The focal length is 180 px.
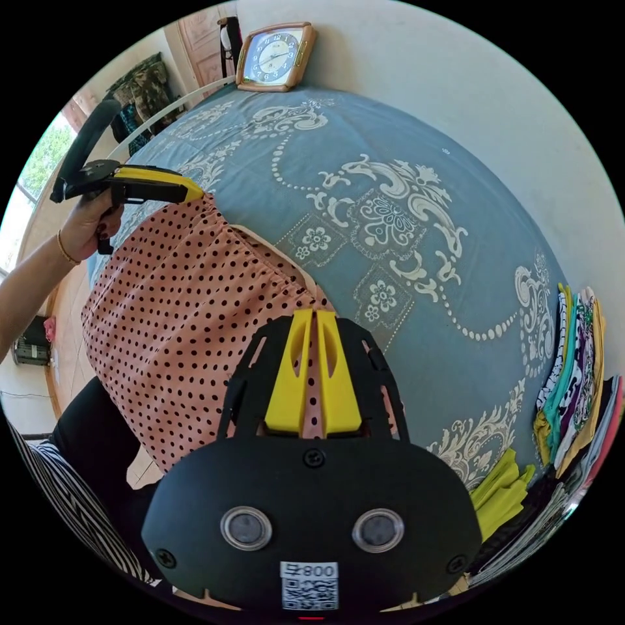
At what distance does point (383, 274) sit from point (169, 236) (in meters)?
0.330

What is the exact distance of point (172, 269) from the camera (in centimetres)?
21.8

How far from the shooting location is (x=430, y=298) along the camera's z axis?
22.3 centimetres

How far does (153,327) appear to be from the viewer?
0.208 m

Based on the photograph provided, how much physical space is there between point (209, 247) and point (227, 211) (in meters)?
0.082

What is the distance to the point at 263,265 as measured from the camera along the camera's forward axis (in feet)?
0.721

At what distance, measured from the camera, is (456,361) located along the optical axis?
20.7 centimetres

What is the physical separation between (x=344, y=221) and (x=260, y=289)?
157mm

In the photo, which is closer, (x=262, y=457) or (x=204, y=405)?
(x=262, y=457)

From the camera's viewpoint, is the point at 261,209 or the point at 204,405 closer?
the point at 204,405

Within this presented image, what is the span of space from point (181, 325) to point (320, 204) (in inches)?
10.54

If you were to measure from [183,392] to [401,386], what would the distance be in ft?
0.911

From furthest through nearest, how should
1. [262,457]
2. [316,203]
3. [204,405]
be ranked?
[316,203], [204,405], [262,457]

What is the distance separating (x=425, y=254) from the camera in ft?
0.767

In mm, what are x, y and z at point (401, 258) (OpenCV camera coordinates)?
(127, -87, 233)

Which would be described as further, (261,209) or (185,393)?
(261,209)

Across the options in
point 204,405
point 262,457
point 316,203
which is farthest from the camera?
point 316,203

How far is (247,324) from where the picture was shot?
213mm

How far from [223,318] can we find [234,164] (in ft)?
1.079

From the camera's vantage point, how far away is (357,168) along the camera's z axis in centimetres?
26.2

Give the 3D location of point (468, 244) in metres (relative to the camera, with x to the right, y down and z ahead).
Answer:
(0.276, -0.132, 0.236)

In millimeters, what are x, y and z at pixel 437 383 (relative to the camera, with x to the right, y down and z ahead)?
(169, 86, 204)

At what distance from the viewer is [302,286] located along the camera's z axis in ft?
0.716
